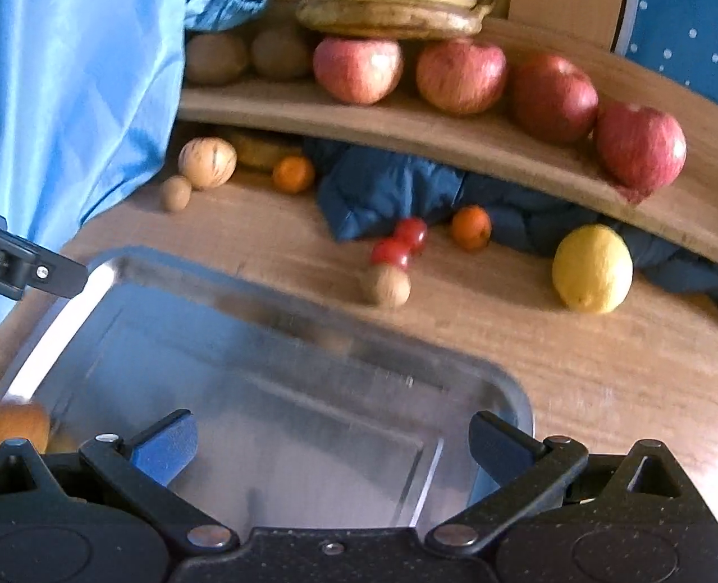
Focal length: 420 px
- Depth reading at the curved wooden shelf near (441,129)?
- 27.2 cm.
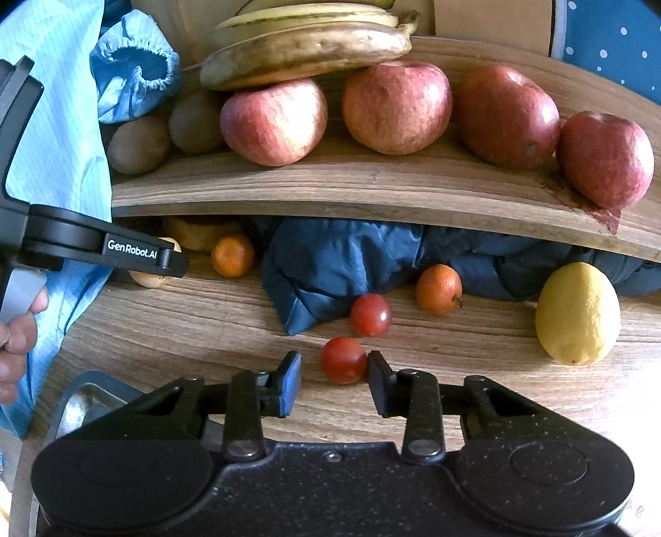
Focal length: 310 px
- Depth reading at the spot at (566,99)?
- 14.6 cm.
